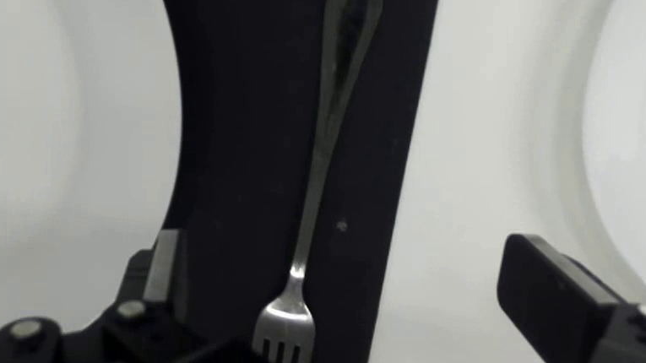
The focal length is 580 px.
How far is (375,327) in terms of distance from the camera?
25.2 centimetres

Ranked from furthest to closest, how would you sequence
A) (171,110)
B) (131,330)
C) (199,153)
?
(199,153) > (171,110) > (131,330)

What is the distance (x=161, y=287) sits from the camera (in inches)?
4.81

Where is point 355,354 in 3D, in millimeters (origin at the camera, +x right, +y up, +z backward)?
(13, -75, -257)

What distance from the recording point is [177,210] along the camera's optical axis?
0.230 meters

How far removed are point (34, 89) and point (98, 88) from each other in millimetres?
26

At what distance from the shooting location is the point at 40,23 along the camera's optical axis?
196mm

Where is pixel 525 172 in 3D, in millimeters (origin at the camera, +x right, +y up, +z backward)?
(73, 3, -227)

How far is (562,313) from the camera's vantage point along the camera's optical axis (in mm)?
140

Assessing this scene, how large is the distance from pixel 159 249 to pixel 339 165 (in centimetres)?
9.8

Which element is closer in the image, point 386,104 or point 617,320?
point 617,320

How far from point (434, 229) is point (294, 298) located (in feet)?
0.207

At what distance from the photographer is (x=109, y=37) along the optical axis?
0.191 metres

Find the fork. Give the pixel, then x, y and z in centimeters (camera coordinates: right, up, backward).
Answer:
(327,134), at (0.1, 1.7, -21.8)

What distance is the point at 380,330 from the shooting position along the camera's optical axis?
0.252 meters

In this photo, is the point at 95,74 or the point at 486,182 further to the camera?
the point at 486,182

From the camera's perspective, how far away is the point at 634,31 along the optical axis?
198 millimetres

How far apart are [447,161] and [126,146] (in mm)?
120
